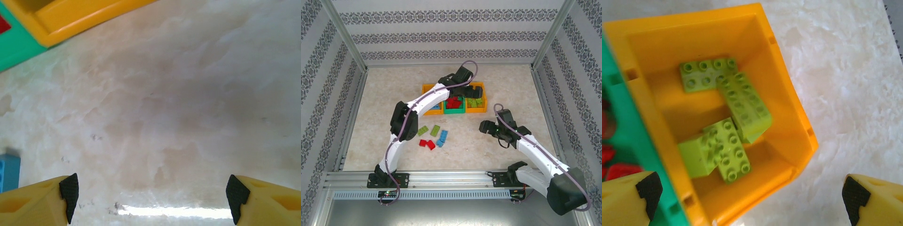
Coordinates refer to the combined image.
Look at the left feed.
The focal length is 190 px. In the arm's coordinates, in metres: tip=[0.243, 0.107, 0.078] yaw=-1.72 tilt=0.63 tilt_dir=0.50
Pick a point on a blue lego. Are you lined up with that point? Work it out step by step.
Blue lego: at (9, 171)
Going straight down, the gripper lands at: (184, 159)
Offset right in the image ≈ -0.216 m
Offset up in the image ≈ -0.029 m
Image right, in the arm's axes = (cos(yaw), sin(yaw)) = (cos(-1.72), sin(-1.72)) = (-0.149, -0.989)
Image up, in the arm's axes = (-sin(yaw), cos(yaw)) = (0.989, -0.149)
Move = offset right × image right + offset up × image up = -0.216 × (-0.149, -0.989) + (-0.029) × (0.989, -0.149) = (0.004, 0.218) m
Goal = tip + move = (0.243, 0.107) + (0.004, 0.218) = (0.247, 0.325) m
Length of the move = √(0.004² + 0.218²) = 0.218 m
Lined up (within 0.02 m)? 0.218 ≥ 0.02, so no
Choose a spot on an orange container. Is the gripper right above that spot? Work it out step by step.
Orange container: at (71, 18)
Going straight down, the gripper lands at: (184, 159)
Offset right in the image ≈ -0.088 m
Offset up in the image ≈ 0.121 m
Image right, in the arm's axes = (cos(yaw), sin(yaw)) = (cos(-1.72), sin(-1.72)) = (-0.149, -0.989)
Image up, in the arm's axes = (-sin(yaw), cos(yaw)) = (0.989, -0.149)
Move = offset right × image right + offset up × image up = -0.088 × (-0.149, -0.989) + 0.121 × (0.989, -0.149) = (0.133, 0.069) m
Goal = tip + move = (0.243, 0.107) + (0.133, 0.069) = (0.376, 0.176) m
Length of the move = √(0.133² + 0.069²) = 0.150 m
Lined up (within 0.02 m)? 0.150 ≥ 0.02, so no
